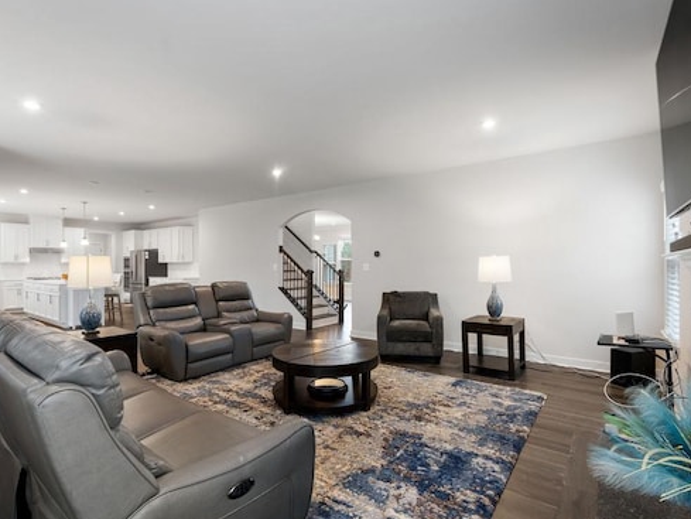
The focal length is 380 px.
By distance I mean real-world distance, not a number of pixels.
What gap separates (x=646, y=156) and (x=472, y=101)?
7.38 ft

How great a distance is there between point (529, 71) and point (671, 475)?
2745 millimetres

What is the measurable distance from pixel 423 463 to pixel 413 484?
238 millimetres

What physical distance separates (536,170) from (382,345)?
9.30ft

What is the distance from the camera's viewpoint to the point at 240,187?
6401 mm

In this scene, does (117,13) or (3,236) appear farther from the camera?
(3,236)

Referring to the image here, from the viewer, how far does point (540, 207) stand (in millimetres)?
4659

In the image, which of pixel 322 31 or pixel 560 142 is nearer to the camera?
pixel 322 31

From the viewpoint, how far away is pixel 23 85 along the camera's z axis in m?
2.81

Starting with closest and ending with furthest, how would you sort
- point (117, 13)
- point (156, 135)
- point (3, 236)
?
point (117, 13) < point (156, 135) < point (3, 236)

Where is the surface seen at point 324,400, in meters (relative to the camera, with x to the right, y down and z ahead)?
(-0.18, 1.17, 3.13)

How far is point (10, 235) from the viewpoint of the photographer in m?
8.67

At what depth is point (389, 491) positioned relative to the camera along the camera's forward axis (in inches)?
78.8

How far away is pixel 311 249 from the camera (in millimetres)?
8630

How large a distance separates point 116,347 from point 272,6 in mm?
3125

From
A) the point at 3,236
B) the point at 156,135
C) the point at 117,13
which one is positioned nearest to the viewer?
the point at 117,13

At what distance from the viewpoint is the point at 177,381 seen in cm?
381

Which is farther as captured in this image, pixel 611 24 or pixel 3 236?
pixel 3 236

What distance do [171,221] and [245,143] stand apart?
7.45 m

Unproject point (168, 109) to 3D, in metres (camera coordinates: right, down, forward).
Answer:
(-1.54, -1.30, 3.30)

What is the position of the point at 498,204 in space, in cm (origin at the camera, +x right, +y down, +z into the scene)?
(195, -70, 493)

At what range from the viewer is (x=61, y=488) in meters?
0.98

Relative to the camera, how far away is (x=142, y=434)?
174cm
